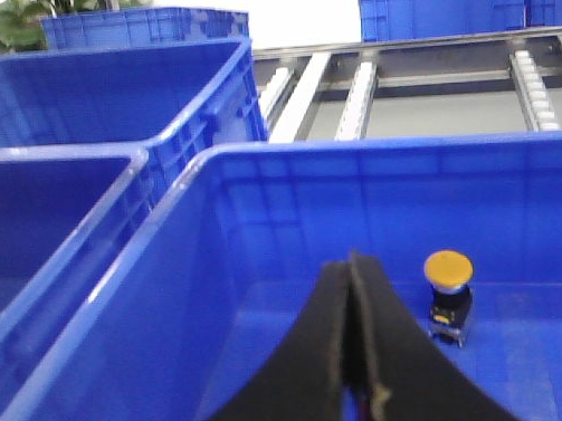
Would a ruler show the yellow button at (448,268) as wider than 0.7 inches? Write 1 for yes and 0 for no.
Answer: 1
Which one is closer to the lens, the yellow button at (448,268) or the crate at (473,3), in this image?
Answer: Closer: the yellow button
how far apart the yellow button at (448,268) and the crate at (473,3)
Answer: They're about 1129 millimetres apart.
